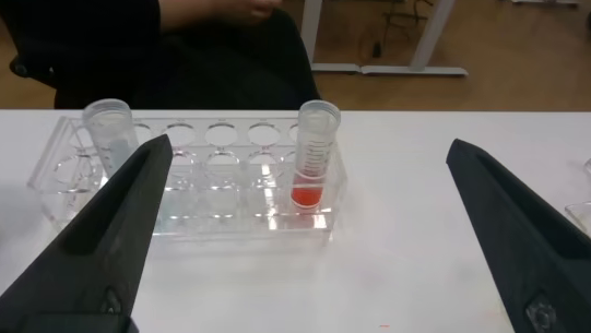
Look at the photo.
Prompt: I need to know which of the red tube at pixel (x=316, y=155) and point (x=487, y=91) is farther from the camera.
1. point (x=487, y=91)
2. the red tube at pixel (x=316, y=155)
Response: 1. point (x=487, y=91)

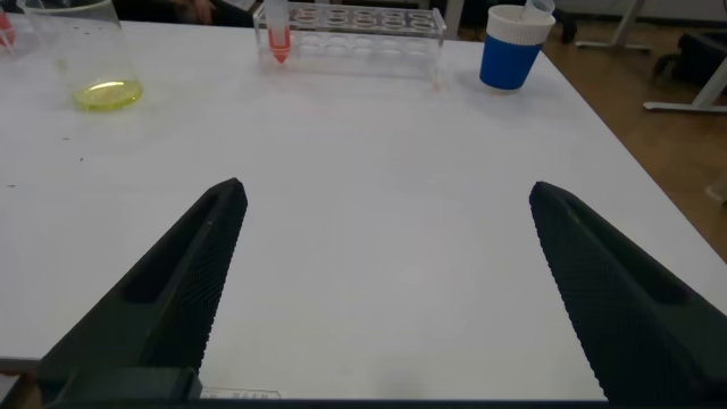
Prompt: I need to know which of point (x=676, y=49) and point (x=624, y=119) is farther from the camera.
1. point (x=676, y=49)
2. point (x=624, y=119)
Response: 1. point (x=676, y=49)

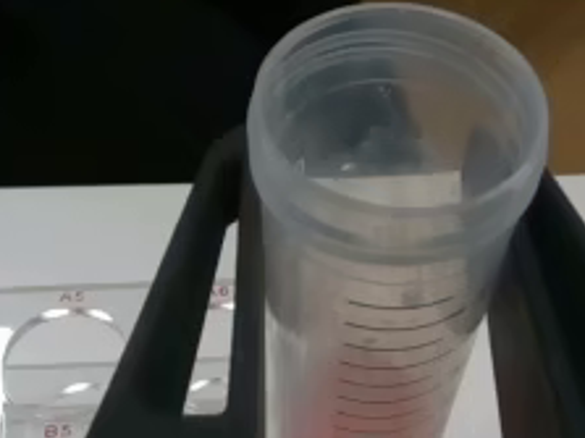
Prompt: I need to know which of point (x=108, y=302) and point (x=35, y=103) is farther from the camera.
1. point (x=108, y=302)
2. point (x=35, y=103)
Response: 2. point (x=35, y=103)

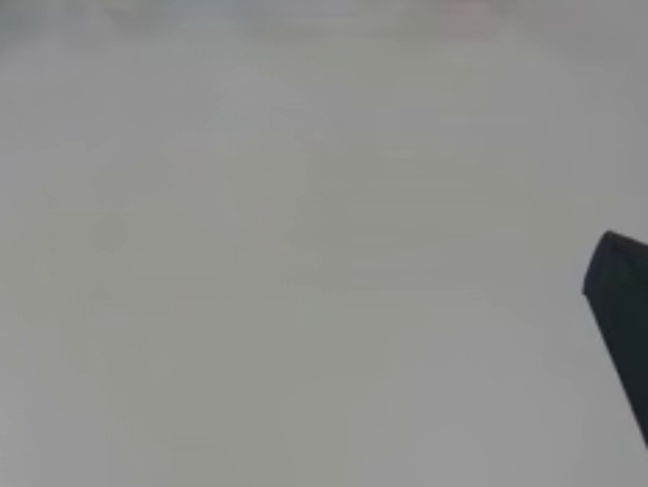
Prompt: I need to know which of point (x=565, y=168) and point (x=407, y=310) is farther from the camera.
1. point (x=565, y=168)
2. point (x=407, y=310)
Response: 1. point (x=565, y=168)

